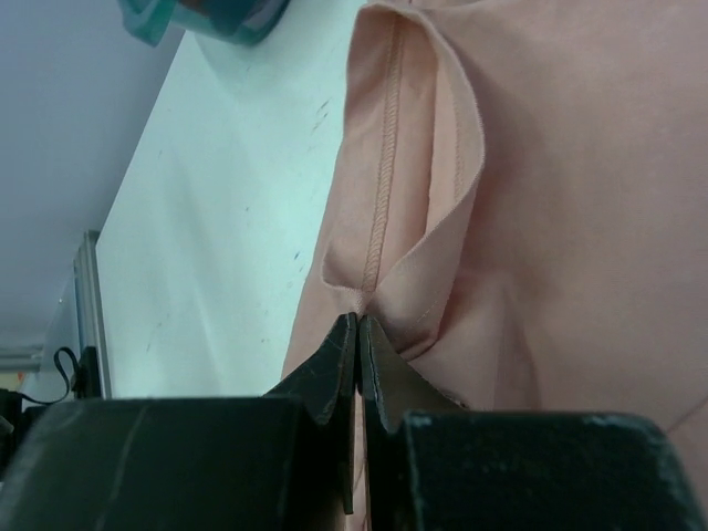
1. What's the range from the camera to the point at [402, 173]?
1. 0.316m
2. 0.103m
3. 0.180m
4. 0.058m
3. 0.180m
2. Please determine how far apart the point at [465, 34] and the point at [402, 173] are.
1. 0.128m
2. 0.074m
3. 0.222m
2. 0.074m
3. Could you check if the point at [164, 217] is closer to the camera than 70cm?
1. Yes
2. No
1. Yes
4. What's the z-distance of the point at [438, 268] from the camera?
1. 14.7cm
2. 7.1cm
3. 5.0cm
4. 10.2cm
1. 14.7cm
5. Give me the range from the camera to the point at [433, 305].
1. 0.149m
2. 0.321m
1. 0.149m
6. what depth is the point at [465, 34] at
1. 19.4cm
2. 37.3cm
1. 19.4cm
